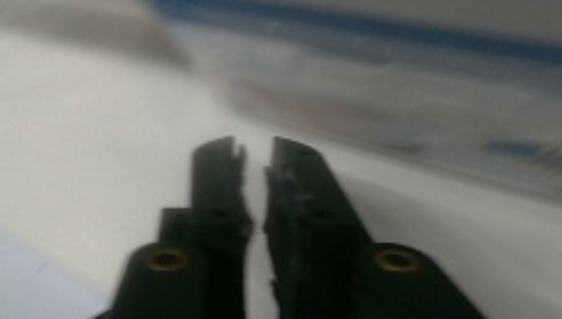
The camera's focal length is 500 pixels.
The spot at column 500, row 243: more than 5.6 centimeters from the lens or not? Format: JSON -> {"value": true}
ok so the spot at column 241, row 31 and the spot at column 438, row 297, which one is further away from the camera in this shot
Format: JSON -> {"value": "spot at column 241, row 31"}
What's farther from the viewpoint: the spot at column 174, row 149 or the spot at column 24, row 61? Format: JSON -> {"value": "spot at column 24, row 61"}
